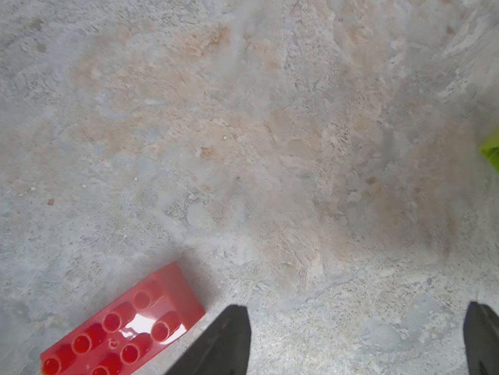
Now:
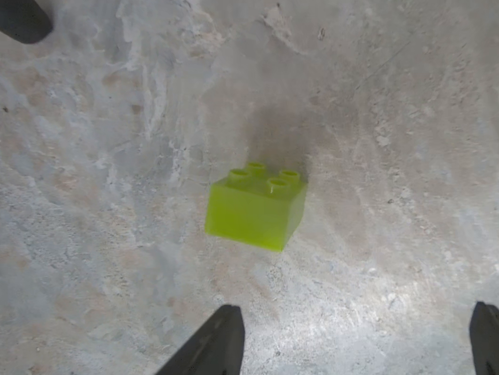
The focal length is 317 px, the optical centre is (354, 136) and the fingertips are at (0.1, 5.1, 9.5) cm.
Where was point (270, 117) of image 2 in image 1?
out of view
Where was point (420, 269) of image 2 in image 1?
out of view
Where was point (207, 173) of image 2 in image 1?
[470, 109]
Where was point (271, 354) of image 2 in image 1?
[422, 279]
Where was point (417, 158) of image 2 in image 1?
out of view
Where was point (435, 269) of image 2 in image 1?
out of view
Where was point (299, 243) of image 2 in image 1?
out of view
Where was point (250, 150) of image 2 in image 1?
out of view
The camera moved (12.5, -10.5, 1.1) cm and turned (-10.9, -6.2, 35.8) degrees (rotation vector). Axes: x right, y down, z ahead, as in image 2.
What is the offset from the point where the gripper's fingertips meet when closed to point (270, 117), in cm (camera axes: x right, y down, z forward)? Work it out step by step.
Match in image 1: out of view, so can't triangulate
Estimated depth ≈ 14.9 cm
Right of the camera = (x − centre x) × depth / focal length = (270 − 354) × 14.9 / 317 = -3.9 cm
Down from the camera = (y − centre y) × depth / focal length = (117 − 136) × 14.9 / 317 = -0.9 cm
From the fingertips = (right, down, depth) − fingertips = (-3.9, -0.9, 14.9) − (0.1, 5.1, 9.5) = (-4.0, -6.0, 5.4) cm
Between the fingers? no
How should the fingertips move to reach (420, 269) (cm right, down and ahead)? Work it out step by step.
Match in image 1: out of view, so can't triangulate
Estimated depth ≈ 15.2 cm
Right of the camera ≈ 3.2 cm
Down from the camera ≈ 5.9 cm
From the fingertips = (right, down, depth) − fingertips = (3.2, 5.9, 15.2) − (0.1, 5.1, 9.5) = (3.1, 0.8, 5.7) cm
Between the fingers? no
